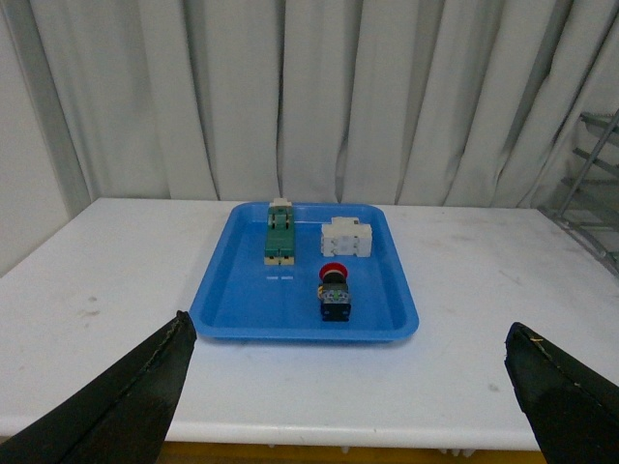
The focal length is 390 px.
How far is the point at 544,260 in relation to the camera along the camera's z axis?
61.1 centimetres

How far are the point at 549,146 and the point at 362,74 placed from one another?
0.365m

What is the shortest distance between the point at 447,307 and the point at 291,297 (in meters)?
0.207

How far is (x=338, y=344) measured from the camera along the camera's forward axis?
1.466ft

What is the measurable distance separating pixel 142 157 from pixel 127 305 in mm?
319

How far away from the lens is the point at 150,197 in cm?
75.3

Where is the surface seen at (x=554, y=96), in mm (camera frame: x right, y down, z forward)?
(401, -232, 625)

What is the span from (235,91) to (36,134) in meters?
0.327

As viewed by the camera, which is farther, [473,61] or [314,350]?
[473,61]

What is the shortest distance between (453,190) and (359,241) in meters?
0.262

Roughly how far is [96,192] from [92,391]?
77.7cm

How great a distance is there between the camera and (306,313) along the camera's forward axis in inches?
19.35

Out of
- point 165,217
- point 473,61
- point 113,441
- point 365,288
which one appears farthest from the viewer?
point 165,217

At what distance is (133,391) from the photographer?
7.3 cm

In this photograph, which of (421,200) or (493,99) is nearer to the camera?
(493,99)

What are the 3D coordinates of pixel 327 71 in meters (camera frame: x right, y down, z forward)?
(0.029, -0.261, 0.603)

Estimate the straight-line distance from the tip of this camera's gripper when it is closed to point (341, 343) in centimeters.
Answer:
36.2

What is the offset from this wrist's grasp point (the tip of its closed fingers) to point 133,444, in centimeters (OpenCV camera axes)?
(-4.3, 1.9, -2.7)

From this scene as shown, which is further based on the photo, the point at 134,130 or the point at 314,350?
the point at 134,130

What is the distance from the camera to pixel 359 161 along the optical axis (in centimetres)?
69.7

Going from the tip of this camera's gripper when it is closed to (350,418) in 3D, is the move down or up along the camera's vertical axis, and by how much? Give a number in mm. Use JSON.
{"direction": "down", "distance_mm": 151}

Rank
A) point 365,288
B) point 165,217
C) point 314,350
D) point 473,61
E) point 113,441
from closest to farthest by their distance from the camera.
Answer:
point 113,441
point 314,350
point 365,288
point 473,61
point 165,217

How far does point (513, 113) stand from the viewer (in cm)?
64.1

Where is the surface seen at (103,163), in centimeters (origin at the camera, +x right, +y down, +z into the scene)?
(-38.0, -13.7, 70.8)

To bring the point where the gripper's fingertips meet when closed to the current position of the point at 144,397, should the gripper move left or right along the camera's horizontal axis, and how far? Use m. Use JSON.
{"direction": "left", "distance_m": 0.042}

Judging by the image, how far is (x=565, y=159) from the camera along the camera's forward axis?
2.280ft

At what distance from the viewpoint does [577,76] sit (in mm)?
607
